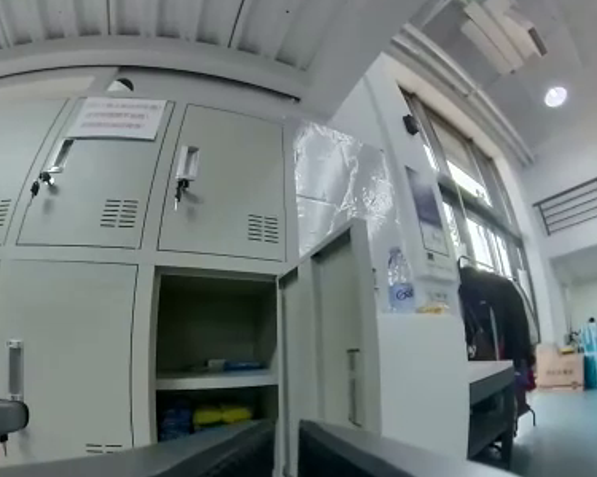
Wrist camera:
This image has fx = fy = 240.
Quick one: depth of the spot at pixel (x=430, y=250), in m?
Estimated at 1.517 m.

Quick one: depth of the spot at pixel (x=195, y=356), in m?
Estimated at 0.669 m.

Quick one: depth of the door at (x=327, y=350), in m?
Estimated at 0.307 m.

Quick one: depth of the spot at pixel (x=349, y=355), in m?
Estimated at 0.264 m.

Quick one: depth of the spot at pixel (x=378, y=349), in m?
Estimated at 0.234 m.

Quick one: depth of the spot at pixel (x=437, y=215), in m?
Estimated at 1.738 m.

